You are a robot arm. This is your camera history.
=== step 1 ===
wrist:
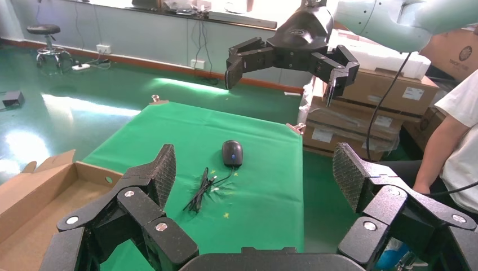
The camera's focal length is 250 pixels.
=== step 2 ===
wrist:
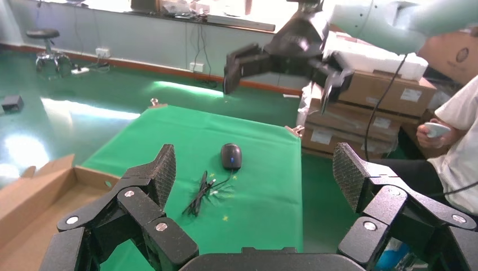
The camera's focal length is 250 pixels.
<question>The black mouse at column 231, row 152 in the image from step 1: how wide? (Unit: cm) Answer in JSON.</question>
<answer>{"answer_cm": 5.7}</answer>
